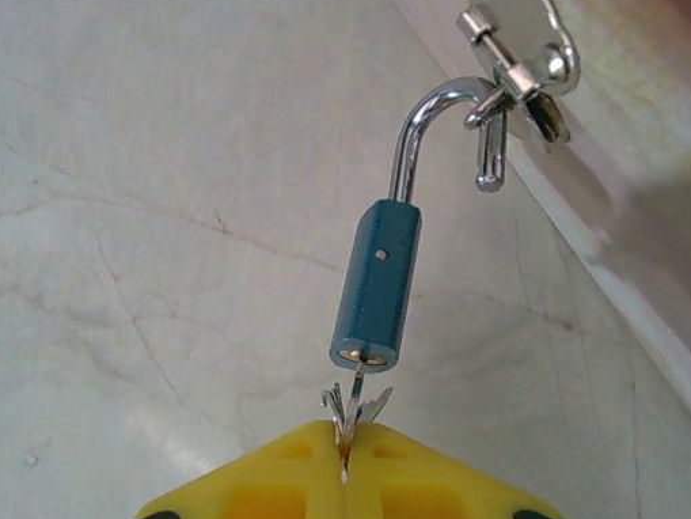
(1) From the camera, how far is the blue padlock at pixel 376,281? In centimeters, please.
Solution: 8.3 centimeters
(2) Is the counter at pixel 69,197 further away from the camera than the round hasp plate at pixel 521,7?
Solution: Yes
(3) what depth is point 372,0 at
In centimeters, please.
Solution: 15.5 centimeters
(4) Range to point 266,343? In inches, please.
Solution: 5.8 inches
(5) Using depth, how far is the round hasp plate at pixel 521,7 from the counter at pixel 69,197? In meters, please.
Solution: 0.152 meters
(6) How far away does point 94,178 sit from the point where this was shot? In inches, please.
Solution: 6.8 inches
